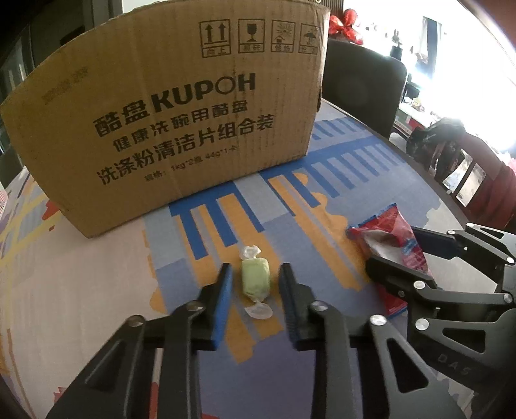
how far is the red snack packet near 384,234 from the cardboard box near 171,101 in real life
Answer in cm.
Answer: ~16.8 centimetres
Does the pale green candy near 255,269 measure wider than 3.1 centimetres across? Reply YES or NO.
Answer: NO
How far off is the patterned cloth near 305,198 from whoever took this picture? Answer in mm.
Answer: ~164 millimetres
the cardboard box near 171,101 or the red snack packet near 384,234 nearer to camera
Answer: the cardboard box
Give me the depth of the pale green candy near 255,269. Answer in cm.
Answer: ~11.9 centimetres
